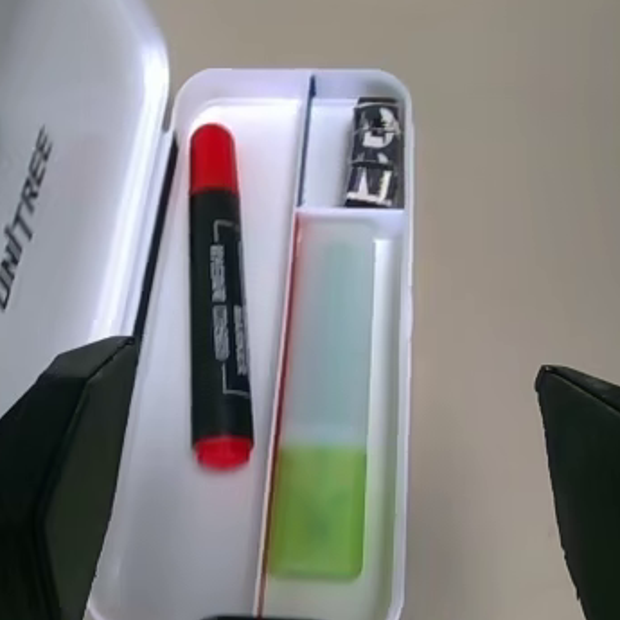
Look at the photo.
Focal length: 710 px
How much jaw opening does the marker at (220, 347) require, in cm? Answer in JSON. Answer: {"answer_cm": 1.6}
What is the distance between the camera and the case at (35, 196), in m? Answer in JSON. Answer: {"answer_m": 0.191}
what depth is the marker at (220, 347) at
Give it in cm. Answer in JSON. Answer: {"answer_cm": 21.2}
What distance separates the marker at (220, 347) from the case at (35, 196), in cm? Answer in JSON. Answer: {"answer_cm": 6.6}
